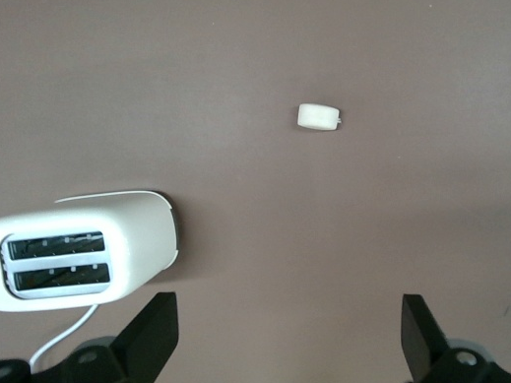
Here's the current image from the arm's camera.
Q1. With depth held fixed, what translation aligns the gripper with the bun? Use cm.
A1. 1.9 cm right, then 11.2 cm up

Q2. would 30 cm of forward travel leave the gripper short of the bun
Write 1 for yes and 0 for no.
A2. 1

